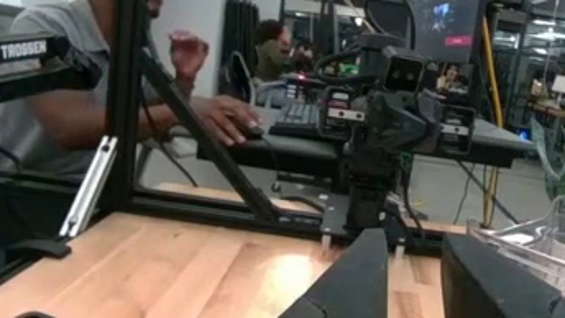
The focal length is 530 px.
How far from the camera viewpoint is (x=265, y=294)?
1.990 feet

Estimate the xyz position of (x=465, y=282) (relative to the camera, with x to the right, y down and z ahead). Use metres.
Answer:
(0.029, 0.020, 0.080)

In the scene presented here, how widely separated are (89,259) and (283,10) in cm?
525.1

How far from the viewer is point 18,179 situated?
864 millimetres

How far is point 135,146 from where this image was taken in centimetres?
81.2

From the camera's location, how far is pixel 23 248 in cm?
64.9

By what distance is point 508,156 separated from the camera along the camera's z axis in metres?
1.10

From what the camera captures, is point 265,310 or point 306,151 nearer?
point 265,310

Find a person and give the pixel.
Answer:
(78, 25)

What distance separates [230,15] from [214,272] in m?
5.29

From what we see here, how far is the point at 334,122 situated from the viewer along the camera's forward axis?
24.41 inches

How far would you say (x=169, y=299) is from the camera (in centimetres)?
57.4

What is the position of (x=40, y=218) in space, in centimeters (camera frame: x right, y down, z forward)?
(-42.2, 10.6, 101.9)

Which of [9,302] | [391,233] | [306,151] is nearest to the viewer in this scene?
[9,302]

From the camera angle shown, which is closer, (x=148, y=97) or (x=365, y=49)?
(x=365, y=49)

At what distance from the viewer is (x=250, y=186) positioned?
0.80 metres

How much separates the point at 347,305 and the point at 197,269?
0.60m

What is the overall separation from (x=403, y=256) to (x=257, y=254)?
0.22 m
